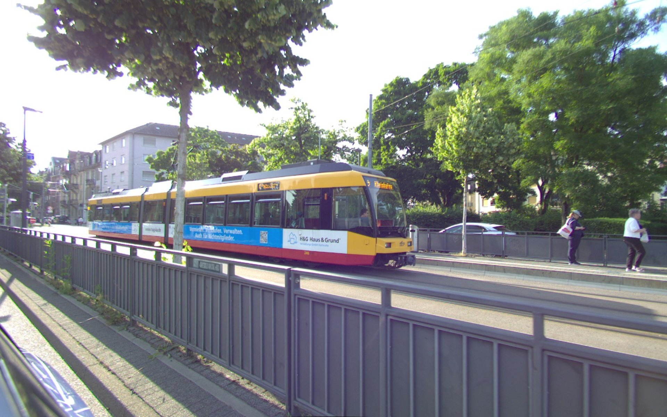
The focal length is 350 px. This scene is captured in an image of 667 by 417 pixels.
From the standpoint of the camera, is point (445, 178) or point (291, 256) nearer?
point (291, 256)

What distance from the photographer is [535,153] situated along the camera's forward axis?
18.8 meters

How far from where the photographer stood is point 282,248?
11588 mm

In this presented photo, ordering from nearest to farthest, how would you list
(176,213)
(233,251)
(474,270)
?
1. (176,213)
2. (474,270)
3. (233,251)

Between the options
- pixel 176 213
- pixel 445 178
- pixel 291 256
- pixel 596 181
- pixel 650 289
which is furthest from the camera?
pixel 445 178

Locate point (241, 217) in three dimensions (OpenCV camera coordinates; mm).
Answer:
(-4309, 495, 17319)

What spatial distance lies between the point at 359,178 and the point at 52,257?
7245 millimetres

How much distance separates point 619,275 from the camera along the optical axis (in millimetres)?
8040

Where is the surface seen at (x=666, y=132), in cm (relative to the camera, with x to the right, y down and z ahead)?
(1482, -318, 1517)

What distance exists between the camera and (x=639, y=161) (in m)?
17.0

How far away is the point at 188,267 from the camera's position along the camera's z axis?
11268 millimetres

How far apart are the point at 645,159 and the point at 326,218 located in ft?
58.0

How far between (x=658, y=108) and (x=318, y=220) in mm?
16988

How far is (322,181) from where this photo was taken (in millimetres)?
10572

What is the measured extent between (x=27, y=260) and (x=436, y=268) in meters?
11.4

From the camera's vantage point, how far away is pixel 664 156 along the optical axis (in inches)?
1212

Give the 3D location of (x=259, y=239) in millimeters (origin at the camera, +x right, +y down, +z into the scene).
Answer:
(-2483, 1143, 12440)

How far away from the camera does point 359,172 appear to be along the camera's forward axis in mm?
9918

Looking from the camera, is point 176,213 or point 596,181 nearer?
point 176,213

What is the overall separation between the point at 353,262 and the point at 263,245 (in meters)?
3.89

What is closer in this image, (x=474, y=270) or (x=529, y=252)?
(x=474, y=270)

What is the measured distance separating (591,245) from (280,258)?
9.73m

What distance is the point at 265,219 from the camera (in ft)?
41.0
